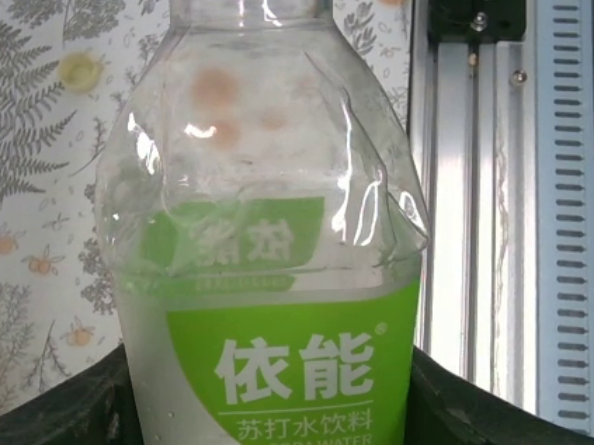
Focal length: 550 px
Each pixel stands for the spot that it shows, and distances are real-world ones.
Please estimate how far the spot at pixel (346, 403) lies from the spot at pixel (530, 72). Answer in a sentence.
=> It's about 39.6 centimetres.
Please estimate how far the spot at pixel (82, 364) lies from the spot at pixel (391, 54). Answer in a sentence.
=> It's about 32.2 centimetres.
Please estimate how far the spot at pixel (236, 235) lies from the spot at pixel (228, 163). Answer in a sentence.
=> It's about 1.1 centimetres.
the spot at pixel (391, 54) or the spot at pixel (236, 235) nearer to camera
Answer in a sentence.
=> The closer one is the spot at pixel (236, 235).
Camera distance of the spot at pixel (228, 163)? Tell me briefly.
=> Close to 8.3 centimetres.
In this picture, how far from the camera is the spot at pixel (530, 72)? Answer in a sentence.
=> That's 42.3 centimetres.
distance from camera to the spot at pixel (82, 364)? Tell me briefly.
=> Estimated at 37.1 centimetres.
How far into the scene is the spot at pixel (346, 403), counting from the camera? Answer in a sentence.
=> I'd say 9.1 centimetres.
